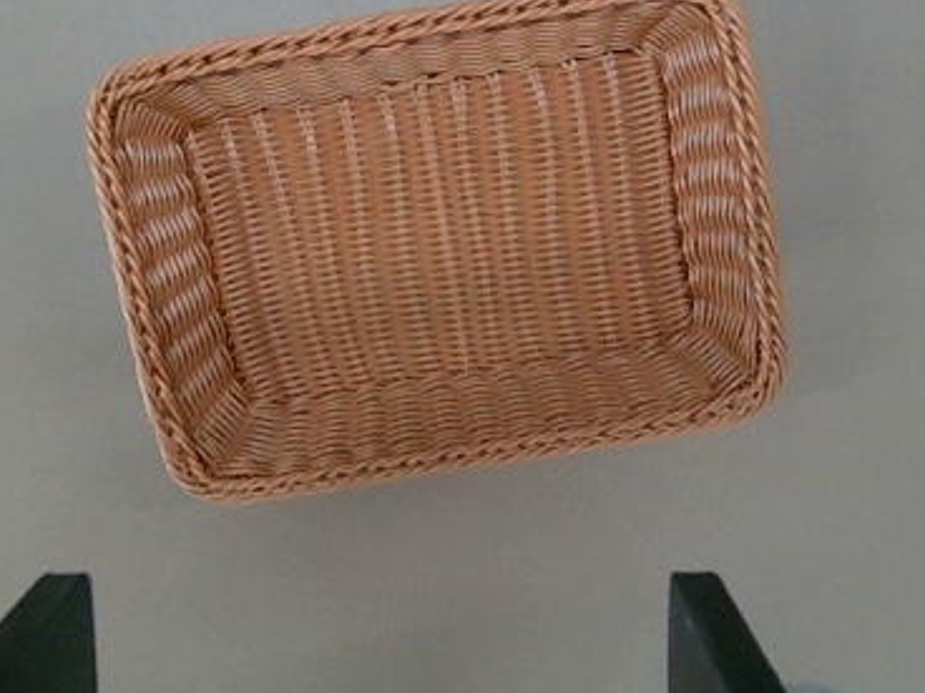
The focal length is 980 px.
need width of the brown basket at <456, 234>
1) 37 cm
2) 24 cm
Answer:
2)
So how long's the brown basket at <456, 234>?
1) 22 cm
2) 34 cm
Answer:
2)
